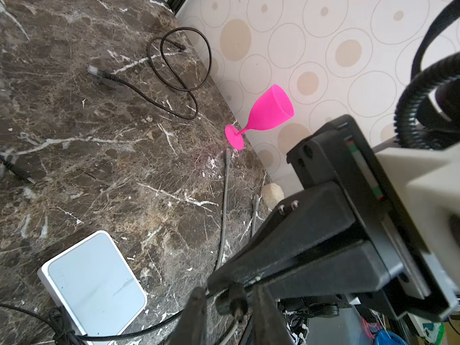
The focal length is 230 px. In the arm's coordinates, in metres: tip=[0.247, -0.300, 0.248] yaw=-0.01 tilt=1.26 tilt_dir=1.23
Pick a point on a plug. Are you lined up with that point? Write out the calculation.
Plug: at (232, 303)
Where the gripper would land if lowered vertically: (67, 333)
Offset right in the image ≈ 0.014 m
Offset up in the image ≈ 0.001 m
Image right, in the arm's axes = (cos(yaw), sin(yaw)) = (cos(-0.01), sin(-0.01)) = (1.000, -0.010)
Image up, in the arm's axes = (-sin(yaw), cos(yaw)) = (0.010, 1.000)
Move = offset right × image right + offset up × image up = 0.014 × (1.000, -0.010) + 0.001 × (0.010, 1.000) = (0.014, 0.001) m
New position = tip + move = (0.247, -0.300) + (0.014, 0.001) = (0.261, -0.299) m
Length of the move = √(0.014² + 0.001²) = 0.014 m
Lined up (within 0.02 m)? 0.014 < 0.02, so yes
